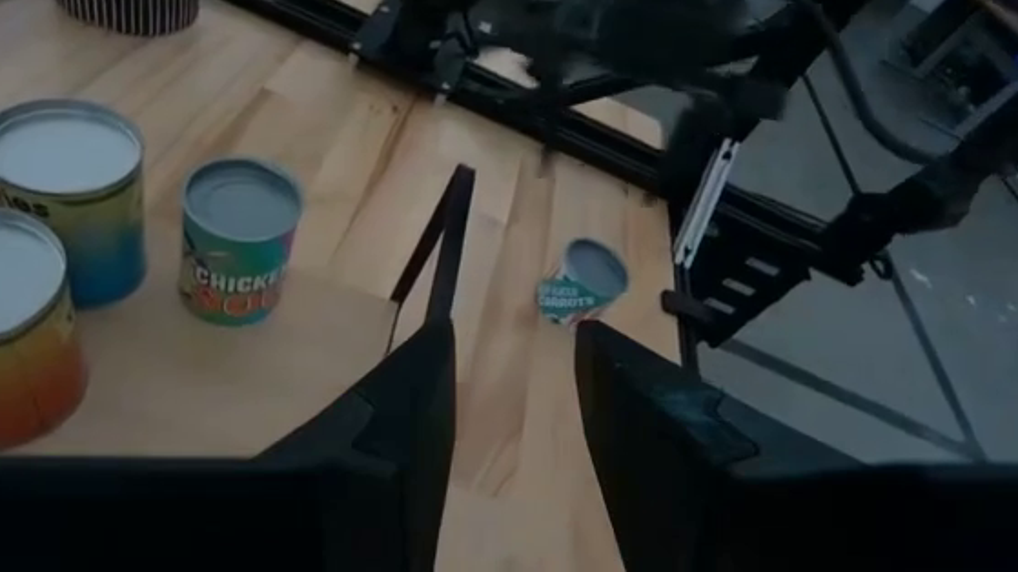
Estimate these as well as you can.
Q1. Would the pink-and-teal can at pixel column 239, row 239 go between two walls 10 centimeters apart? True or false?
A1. true

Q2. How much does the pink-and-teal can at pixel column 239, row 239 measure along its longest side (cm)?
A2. about 10.2 centimeters

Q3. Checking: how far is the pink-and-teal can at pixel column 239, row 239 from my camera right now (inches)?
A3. about 11.9 inches

